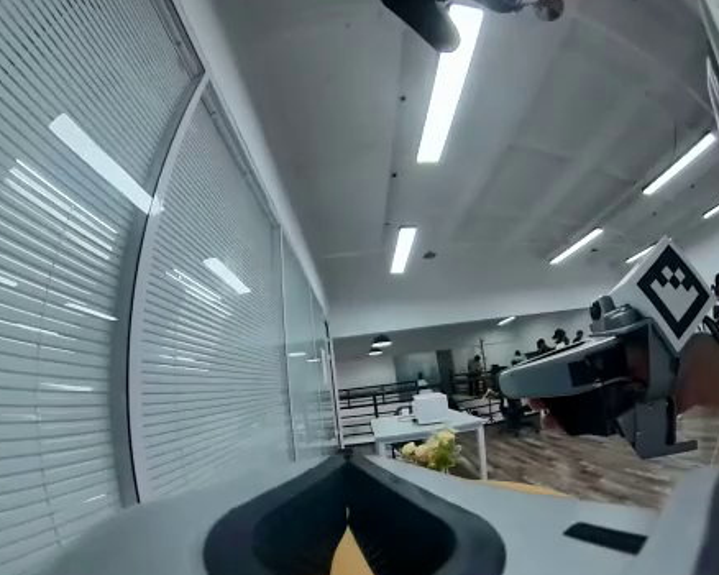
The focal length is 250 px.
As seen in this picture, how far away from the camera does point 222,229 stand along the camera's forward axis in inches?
34.31

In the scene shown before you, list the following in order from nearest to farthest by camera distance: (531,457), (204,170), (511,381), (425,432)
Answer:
(511,381)
(204,170)
(425,432)
(531,457)

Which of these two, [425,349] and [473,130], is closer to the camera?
[473,130]

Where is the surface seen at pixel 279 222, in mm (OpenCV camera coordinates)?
(-540, -459, 1675)

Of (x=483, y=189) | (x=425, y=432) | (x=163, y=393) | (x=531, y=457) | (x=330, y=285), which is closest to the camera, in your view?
(x=163, y=393)

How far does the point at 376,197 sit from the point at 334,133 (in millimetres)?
1072

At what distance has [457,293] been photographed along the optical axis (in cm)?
470.9

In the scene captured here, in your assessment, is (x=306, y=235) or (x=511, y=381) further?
(x=306, y=235)

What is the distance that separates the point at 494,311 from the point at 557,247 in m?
2.325

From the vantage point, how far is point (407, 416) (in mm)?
2509

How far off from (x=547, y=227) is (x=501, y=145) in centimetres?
253.8

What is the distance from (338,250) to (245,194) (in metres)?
2.962

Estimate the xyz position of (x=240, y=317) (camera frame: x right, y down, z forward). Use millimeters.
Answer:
(-471, 110, 914)

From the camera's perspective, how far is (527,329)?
523.7cm

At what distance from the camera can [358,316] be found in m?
4.508

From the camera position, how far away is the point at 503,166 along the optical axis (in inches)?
115.60

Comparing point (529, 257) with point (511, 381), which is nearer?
point (511, 381)

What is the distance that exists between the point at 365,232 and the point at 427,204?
999 millimetres

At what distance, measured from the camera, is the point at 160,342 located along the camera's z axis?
1.498 ft

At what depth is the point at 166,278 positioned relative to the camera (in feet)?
1.712

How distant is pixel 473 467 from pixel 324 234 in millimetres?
3777

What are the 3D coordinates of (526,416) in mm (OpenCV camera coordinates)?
(2922, 2082, 3463)

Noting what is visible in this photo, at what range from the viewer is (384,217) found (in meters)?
3.717
